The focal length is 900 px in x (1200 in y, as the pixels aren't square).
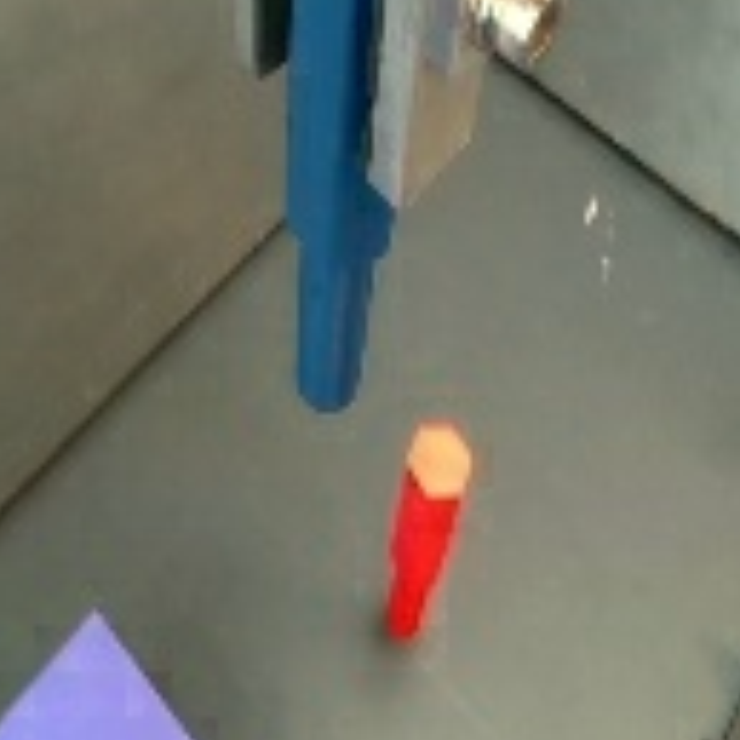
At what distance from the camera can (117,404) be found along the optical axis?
42.4cm

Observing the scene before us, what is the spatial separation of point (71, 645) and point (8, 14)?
204mm

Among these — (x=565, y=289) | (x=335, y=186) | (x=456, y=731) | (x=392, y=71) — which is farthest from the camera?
(x=565, y=289)

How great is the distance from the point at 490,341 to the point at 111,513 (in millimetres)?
197

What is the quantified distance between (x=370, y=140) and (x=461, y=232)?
339 millimetres

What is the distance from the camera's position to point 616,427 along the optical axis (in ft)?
1.48

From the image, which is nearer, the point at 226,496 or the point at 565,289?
the point at 226,496

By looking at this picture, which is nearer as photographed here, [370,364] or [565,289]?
[370,364]

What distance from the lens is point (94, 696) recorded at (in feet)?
1.02

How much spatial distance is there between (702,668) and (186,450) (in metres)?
0.24

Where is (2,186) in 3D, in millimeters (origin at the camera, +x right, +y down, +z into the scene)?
(-160, -60, 377)

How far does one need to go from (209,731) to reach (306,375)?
193mm

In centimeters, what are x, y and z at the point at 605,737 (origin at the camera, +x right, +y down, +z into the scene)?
(9.4, 11.1, 38.4)

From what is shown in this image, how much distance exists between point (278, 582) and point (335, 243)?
0.785ft

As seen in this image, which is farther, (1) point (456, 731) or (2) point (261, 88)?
(2) point (261, 88)

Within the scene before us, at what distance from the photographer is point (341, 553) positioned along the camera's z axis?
40.5cm

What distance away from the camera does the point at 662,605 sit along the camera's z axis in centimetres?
41.2

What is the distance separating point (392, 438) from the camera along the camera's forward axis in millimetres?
433

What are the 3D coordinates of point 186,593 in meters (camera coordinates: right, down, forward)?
(-0.079, 0.072, 0.388)

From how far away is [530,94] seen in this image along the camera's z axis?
1.801ft

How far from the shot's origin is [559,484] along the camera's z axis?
0.43 m

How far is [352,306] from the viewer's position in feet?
0.64

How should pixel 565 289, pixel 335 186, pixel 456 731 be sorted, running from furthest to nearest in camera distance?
pixel 565 289 > pixel 456 731 > pixel 335 186
